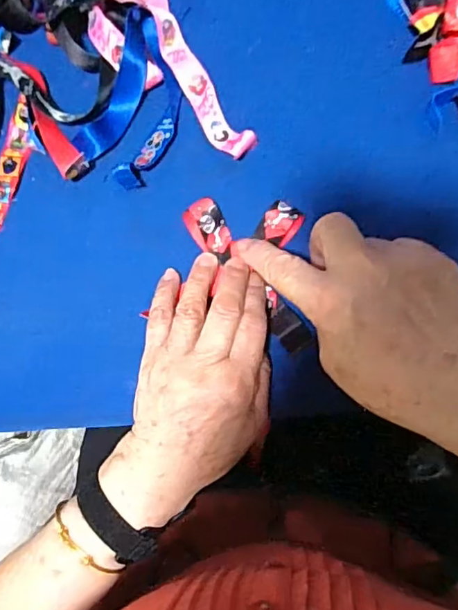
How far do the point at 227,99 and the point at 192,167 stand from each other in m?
0.054

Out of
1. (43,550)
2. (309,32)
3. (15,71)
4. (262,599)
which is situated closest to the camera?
(262,599)

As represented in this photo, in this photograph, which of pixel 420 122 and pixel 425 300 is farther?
pixel 420 122

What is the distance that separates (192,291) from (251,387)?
0.260 ft

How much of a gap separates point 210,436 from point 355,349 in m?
0.102

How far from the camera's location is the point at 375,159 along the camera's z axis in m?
0.393

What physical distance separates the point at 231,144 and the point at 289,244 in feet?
0.265

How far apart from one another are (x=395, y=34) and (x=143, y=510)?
37.1 cm

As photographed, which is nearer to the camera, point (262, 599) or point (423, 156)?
point (262, 599)

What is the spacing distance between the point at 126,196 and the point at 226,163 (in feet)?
0.255

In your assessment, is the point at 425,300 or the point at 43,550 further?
the point at 43,550

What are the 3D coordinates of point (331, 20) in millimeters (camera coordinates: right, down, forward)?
(69, -200, 413)

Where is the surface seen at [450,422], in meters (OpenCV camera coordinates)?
(0.108, 0.061, 0.271)

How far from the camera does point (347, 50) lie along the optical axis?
1.340ft

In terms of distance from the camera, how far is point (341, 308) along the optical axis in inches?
11.67

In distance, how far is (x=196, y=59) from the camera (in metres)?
0.398

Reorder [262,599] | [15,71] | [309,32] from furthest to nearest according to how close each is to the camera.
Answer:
1. [309,32]
2. [15,71]
3. [262,599]

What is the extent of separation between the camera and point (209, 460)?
32.7 cm

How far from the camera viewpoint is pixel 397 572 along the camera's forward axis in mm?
415

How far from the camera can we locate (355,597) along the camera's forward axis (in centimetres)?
26.6

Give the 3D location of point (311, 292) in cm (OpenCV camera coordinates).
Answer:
(4.5, -0.5, 30.8)

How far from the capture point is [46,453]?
76.7 cm

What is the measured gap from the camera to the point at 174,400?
32.1 centimetres
